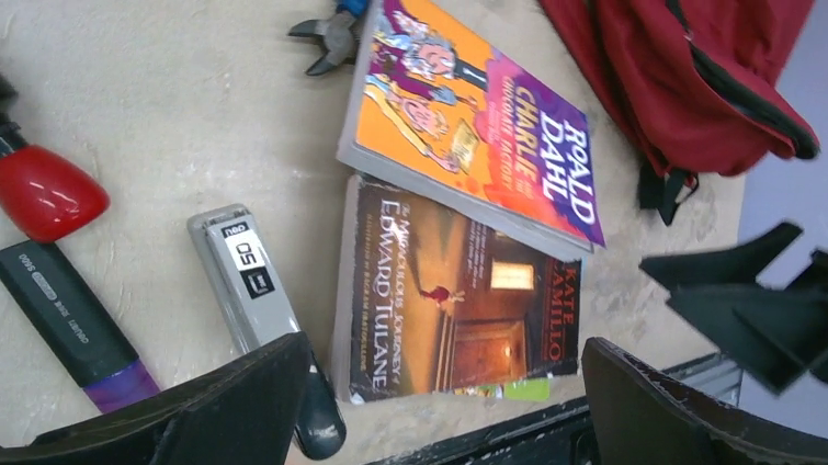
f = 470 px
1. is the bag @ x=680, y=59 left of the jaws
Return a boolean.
False
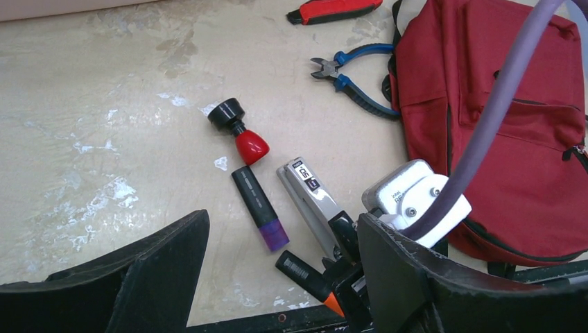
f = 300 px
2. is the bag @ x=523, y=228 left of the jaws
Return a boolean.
False
